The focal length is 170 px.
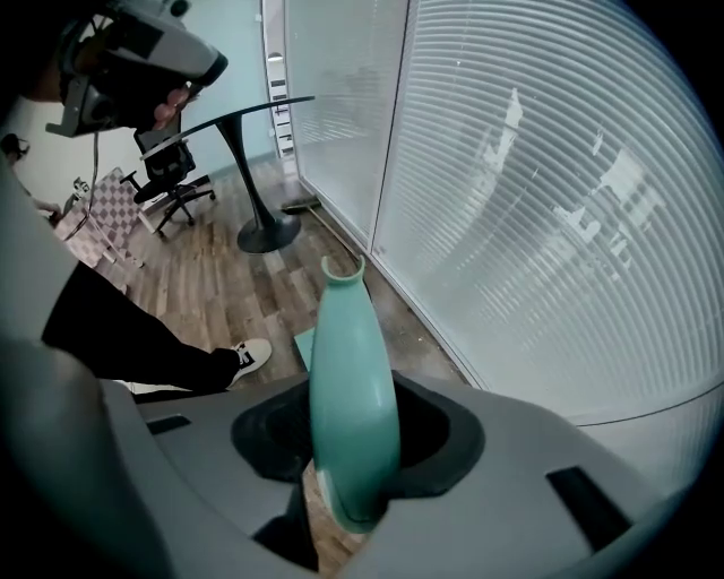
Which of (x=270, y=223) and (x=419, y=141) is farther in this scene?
(x=270, y=223)

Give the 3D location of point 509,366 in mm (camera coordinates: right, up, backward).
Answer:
(496, -267, -435)

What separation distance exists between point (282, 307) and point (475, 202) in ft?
2.708

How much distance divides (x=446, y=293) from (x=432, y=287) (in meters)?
0.065

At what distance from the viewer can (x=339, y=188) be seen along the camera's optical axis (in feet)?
2.922

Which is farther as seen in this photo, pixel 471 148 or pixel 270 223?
pixel 270 223

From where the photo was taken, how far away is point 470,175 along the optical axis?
0.331 meters

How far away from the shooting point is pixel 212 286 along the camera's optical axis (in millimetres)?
776

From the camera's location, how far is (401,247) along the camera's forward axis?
2.283 feet

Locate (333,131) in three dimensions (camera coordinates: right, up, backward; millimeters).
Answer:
(-140, 769, -662)

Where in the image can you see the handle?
(353,373)

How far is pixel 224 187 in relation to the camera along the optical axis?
4.445ft

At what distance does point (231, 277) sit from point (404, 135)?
3.385ft

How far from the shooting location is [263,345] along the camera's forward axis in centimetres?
62.9

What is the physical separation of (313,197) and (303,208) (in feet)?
0.457

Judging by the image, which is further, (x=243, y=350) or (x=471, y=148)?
(x=243, y=350)

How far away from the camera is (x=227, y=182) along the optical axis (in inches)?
55.59

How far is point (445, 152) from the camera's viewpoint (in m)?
0.348
